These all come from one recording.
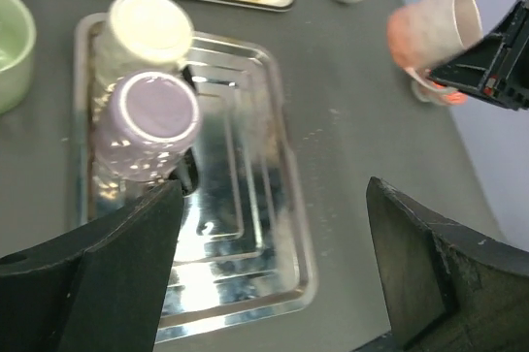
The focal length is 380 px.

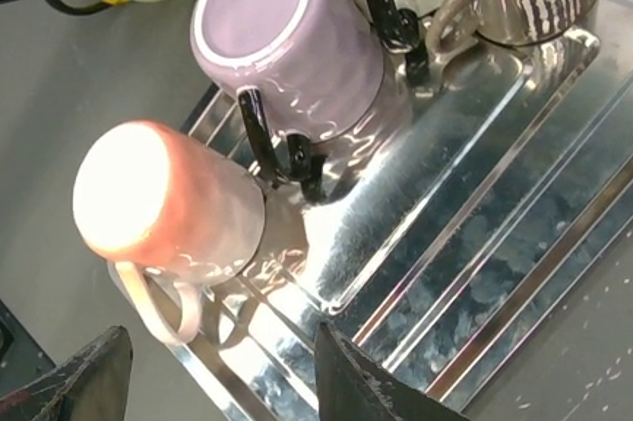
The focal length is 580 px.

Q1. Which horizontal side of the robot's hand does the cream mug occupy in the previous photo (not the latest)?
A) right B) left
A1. A) right

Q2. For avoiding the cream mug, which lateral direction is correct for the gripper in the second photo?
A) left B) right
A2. B) right

